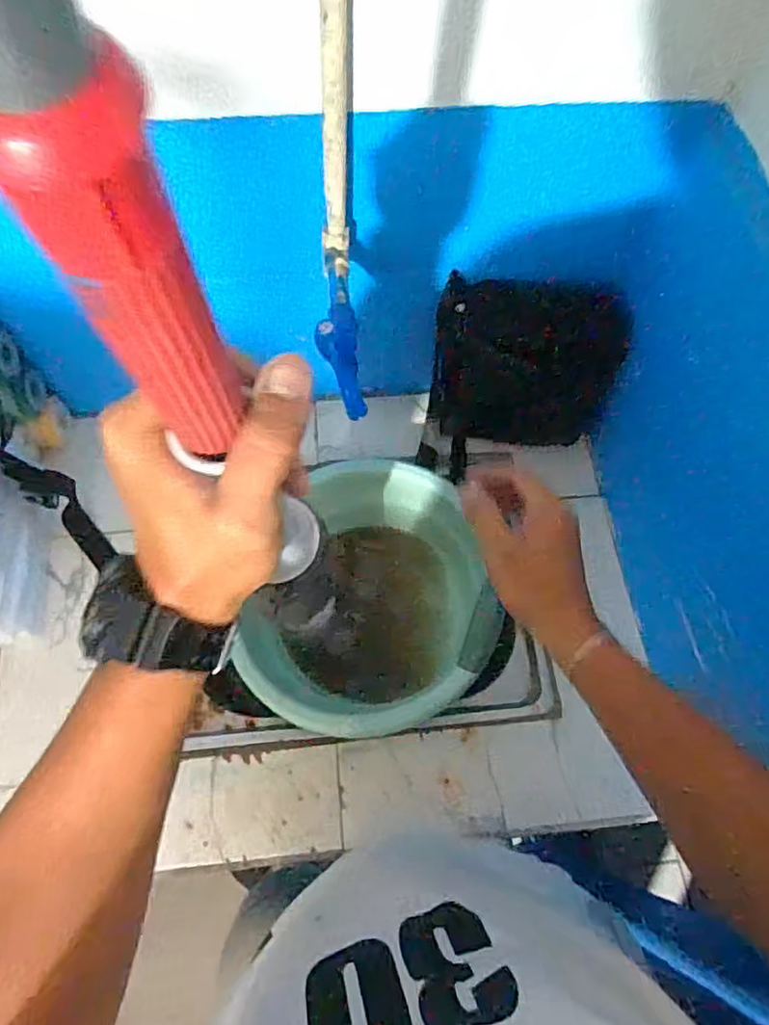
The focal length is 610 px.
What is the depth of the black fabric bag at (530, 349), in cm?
78.1
